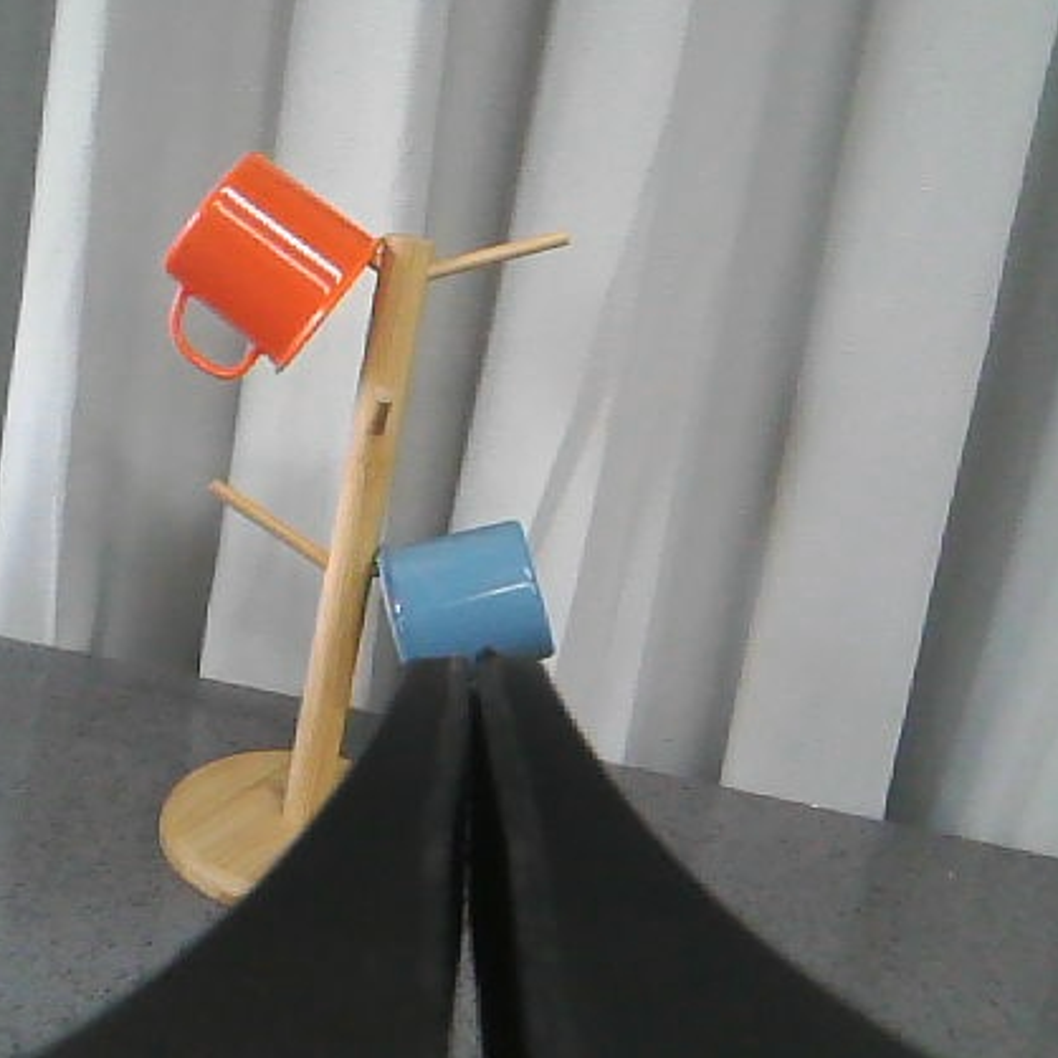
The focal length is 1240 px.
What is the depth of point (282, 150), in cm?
68.4
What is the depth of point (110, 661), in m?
0.74
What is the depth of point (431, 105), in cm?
65.7
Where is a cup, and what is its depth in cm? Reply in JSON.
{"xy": [264, 254], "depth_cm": 51.8}
